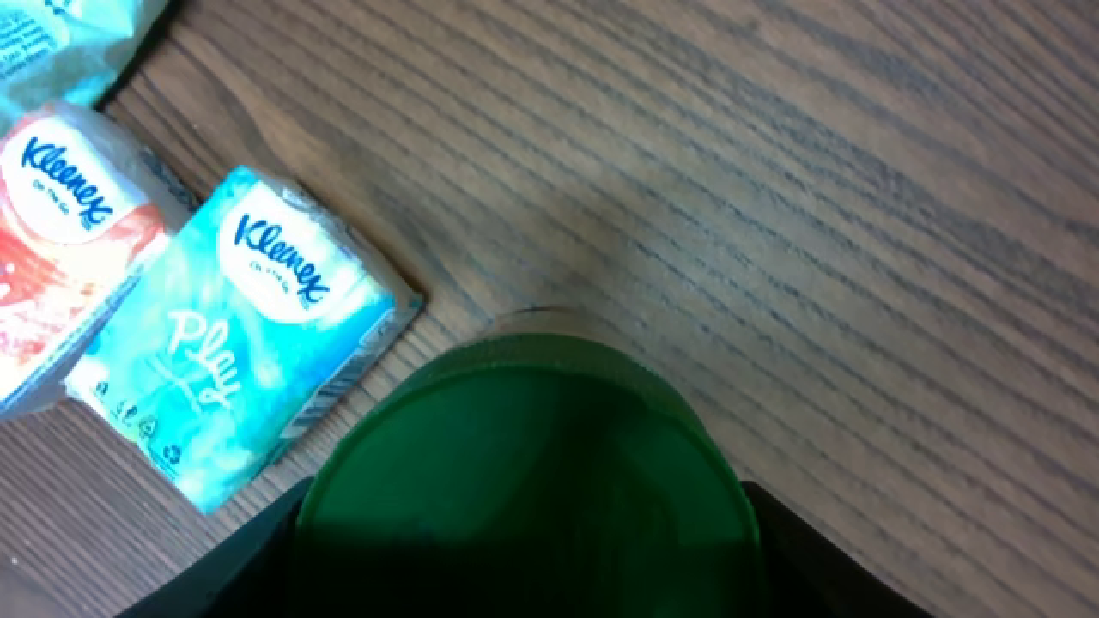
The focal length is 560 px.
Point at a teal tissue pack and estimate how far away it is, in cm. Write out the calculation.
Location: (268, 308)
Edges: (142, 448), (341, 223)
Span in pixels = √((341 − 142)² + (448 − 223)²) = 300 px
True span ≈ 7.4 cm
Distance = focal length × true span ÷ span in pixels = 560 × 7.4 ÷ 300 = 13.8 cm
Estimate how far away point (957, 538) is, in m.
0.152
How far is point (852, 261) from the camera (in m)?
0.150
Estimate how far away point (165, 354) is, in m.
0.137
